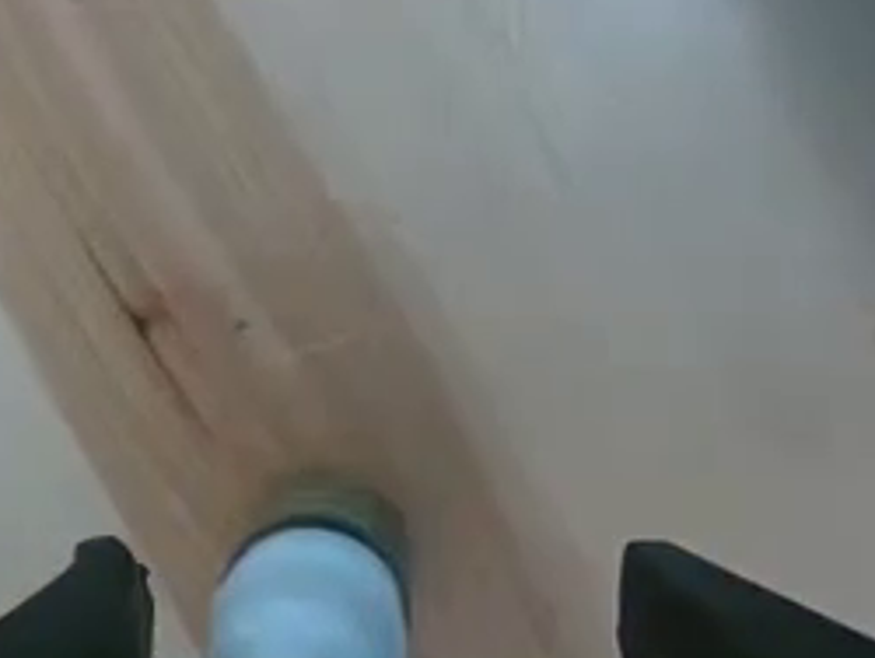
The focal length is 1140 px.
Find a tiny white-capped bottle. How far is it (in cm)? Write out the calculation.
Pixel: (313, 596)
Endpoints: (215, 621), (407, 621)
Size in pixels = 407 - 215 = 192 px
Real size ≈ 1.7 cm
Depth = focal length × real size / size in pixels = 1140 × 1.7 / 192 = 10.1 cm
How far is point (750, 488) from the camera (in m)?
0.126
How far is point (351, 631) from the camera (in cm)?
9.2
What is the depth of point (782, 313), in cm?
12.4
